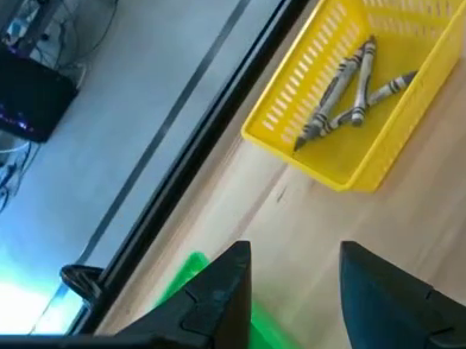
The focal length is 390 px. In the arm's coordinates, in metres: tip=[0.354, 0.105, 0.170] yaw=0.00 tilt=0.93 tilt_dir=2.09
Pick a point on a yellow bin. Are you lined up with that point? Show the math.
Yellow bin: at (408, 12)
Going straight down, the gripper lands at: (436, 319)
Gap right in the image ~ 0.027 m (measured in the arm's xy plane; from this camera angle, the point appears left of the landing spot)
Gap up in the image ~ 0.212 m
Image right, in the arm's axes = (cos(yaw), sin(yaw)) = (cos(0.00), sin(0.00)) = (1.000, 0.000)
Image up, in the arm's axes = (-sin(yaw), cos(yaw)) = (0.000, 1.000)
Move = gap right * image right + gap up * image up = 0.027 * (1.000, 0.000) + 0.212 * (0.000, 1.000) = (0.027, 0.212) m
New position = tip + move = (0.354, 0.105) + (0.027, 0.212) = (0.381, 0.317) m
Distance to move = sqrt(0.027**2 + 0.212**2) = 0.214 m
Lined up (within 0.02 m)? 0.214 >= 0.02, so no
